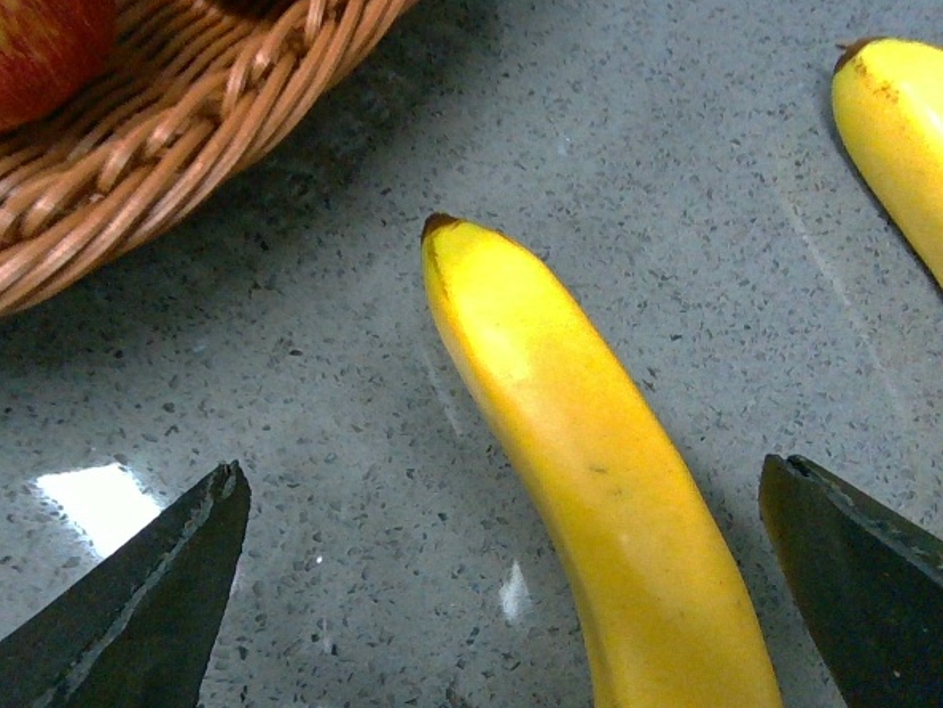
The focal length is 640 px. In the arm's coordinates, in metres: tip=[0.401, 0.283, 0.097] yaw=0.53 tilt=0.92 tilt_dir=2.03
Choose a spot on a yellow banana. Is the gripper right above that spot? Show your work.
Yellow banana: pixel (673, 635)
Where the gripper would land: (436, 520)
Error right in the image ≈ 0.044 m
Error up in the image ≈ -0.024 m
Image right, in the arm's axes = (cos(yaw), sin(yaw)) = (cos(0.53), sin(0.53)) = (0.863, 0.506)
Image up, in the arm's axes = (-sin(yaw), cos(yaw)) = (-0.506, 0.863)
Move = error right × image right + error up × image up = 0.044 × (0.863, 0.506) + (-0.024) × (-0.506, 0.863) = (0.050, 0.002) m
New position = tip + move = (0.401, 0.283) + (0.050, 0.002) = (0.451, 0.285) m
Distance to move = √(0.050² + 0.002²) = 0.050 m
Lined up (within 0.02 m)? 0.050 ≥ 0.02, so no
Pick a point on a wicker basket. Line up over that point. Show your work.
Wicker basket: pixel (212, 77)
Where the gripper would land: (436, 520)
Error right in the image ≈ -0.052 m
Error up in the image ≈ 0.072 m
Image right, in the arm's axes = (cos(yaw), sin(yaw)) = (cos(0.53), sin(0.53)) = (0.863, 0.506)
Image up, in the arm's axes = (-sin(yaw), cos(yaw)) = (-0.506, 0.863)
Move = error right × image right + error up × image up = -0.052 × (0.863, 0.506) + 0.072 × (-0.506, 0.863) = (-0.081, 0.036) m
New position = tip + move = (0.401, 0.283) + (-0.081, 0.036) = (0.320, 0.319) m
Distance to move = √((-0.081)² + 0.036²) = 0.089 m
Lined up already (within 0.02 m)? 0.089 ≥ 0.02, so no
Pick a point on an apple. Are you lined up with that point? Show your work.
Apple: pixel (16, 13)
Where the gripper would land: (436, 520)
Error right in the image ≈ -0.093 m
Error up in the image ≈ 0.088 m
Image right, in the arm's axes = (cos(yaw), sin(yaw)) = (cos(0.53), sin(0.53)) = (0.863, 0.506)
Image up, in the arm's axes = (-sin(yaw), cos(yaw)) = (-0.506, 0.863)
Move = error right × image right + error up × image up = -0.093 × (0.863, 0.506) + 0.088 × (-0.506, 0.863) = (-0.125, 0.029) m
New position = tip + move = (0.401, 0.283) + (-0.125, 0.029) = (0.276, 0.312) m
Distance to move = √((-0.125)² + 0.029²) = 0.128 m
Lined up (within 0.02 m)? 0.128 ≥ 0.02, so no
